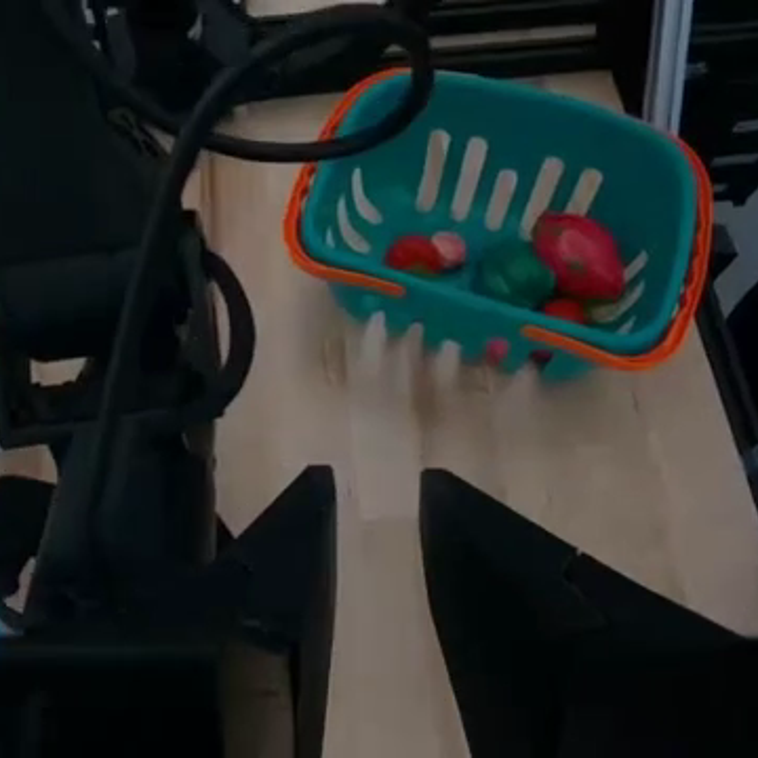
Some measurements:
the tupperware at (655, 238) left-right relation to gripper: right
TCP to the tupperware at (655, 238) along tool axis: 33.3 cm
